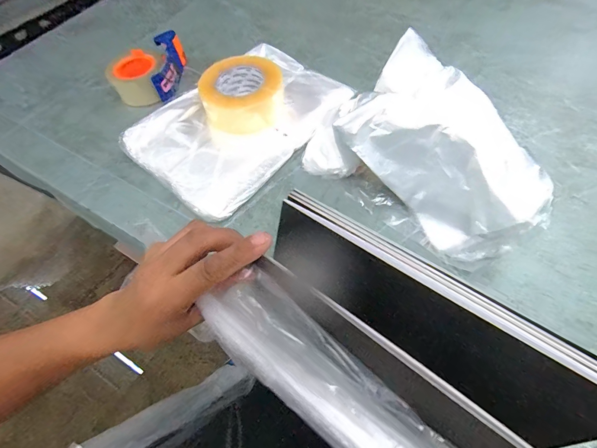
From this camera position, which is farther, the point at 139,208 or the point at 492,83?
the point at 492,83

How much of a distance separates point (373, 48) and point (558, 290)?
579mm

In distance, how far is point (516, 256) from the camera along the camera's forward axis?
0.417 metres

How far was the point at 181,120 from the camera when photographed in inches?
21.39

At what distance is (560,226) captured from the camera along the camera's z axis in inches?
17.35

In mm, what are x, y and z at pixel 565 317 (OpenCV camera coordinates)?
(315, 111, 380)

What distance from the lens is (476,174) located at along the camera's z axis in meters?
0.385

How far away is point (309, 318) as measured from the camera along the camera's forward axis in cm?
22.2

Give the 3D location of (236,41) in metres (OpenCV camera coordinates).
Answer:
(-0.142, -0.418, 0.739)

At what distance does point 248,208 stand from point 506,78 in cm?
55.8

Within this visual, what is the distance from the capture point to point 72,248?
1.605 meters

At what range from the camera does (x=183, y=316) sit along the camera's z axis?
22.6 cm

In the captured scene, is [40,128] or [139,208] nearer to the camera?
[139,208]

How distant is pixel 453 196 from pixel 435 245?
0.069 meters

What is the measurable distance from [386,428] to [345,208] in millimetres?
318

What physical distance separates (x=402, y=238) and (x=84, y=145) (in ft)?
1.943

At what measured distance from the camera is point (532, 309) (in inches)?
15.15

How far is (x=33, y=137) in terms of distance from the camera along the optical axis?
632 mm

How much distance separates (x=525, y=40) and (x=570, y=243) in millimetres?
517

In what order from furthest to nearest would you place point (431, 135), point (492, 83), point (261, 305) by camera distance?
point (492, 83) > point (431, 135) > point (261, 305)

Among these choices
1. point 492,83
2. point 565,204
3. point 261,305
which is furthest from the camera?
point 492,83

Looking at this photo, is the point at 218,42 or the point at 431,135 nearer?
the point at 431,135

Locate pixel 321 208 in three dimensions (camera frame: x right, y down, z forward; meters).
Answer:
(0.020, -0.013, 0.272)
